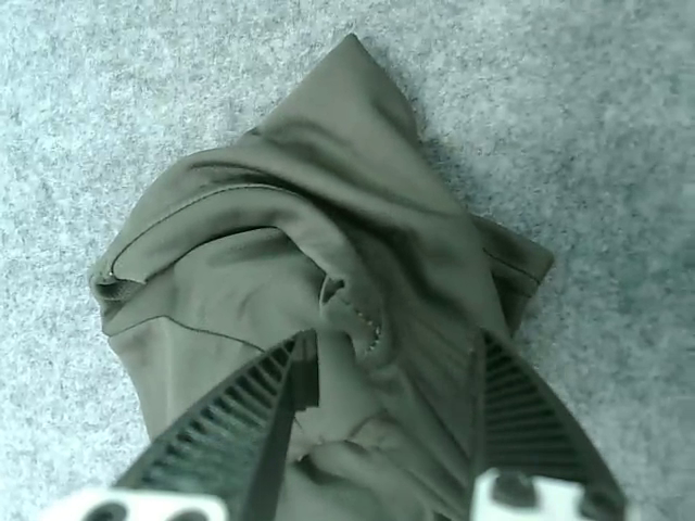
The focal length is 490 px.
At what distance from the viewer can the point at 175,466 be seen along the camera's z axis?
8.4cm

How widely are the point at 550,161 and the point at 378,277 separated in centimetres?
8.7

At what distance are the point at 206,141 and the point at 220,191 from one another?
0.055 metres

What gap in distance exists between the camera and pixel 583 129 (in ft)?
0.629

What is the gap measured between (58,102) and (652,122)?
268 mm

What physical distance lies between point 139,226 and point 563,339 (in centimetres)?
17.3

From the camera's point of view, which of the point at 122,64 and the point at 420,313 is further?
the point at 122,64

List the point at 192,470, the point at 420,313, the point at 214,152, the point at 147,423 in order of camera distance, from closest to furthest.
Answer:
the point at 192,470 → the point at 420,313 → the point at 214,152 → the point at 147,423

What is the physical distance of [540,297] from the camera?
0.642 feet

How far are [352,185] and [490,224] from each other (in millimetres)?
58

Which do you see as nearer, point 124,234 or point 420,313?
point 420,313

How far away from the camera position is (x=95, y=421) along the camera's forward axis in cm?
24.2

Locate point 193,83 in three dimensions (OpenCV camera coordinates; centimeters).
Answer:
(-7.0, -8.3, 22.8)

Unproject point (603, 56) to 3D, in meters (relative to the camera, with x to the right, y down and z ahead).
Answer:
(0.100, -0.079, 0.190)

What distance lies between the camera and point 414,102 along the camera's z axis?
0.675 ft

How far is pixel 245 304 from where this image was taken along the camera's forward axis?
6.77 inches

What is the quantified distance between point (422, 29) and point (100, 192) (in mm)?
169

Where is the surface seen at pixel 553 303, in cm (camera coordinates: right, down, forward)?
(8.2, 1.7, 19.4)

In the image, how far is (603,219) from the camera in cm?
19.0

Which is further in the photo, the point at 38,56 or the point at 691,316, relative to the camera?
the point at 38,56

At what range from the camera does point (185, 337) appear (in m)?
0.185

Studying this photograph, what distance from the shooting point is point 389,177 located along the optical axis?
0.175 m

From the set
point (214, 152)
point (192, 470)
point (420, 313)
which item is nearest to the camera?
point (192, 470)
